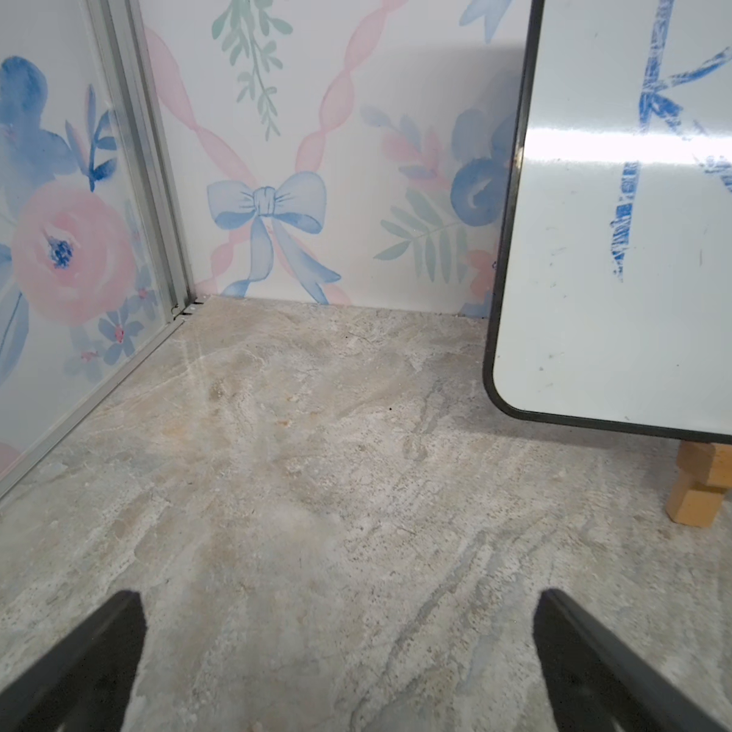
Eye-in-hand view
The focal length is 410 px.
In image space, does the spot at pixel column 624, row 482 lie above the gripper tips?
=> Yes
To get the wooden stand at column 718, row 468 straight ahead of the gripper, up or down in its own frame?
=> Down
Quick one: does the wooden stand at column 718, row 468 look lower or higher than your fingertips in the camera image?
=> Higher
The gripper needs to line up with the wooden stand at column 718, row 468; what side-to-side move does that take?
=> Right by 189 millimetres
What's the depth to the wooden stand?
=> Around 205 millimetres
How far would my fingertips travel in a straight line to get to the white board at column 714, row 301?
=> Around 241 millimetres
